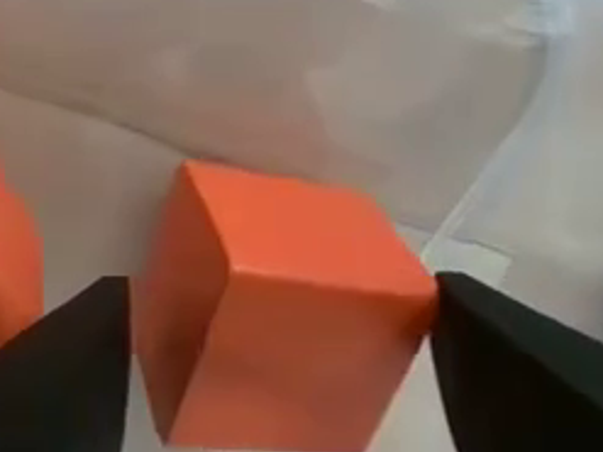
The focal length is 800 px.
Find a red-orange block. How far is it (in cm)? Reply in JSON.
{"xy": [284, 287], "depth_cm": 9.8}
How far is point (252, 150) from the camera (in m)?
0.128
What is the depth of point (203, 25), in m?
0.117
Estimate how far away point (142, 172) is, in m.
0.125
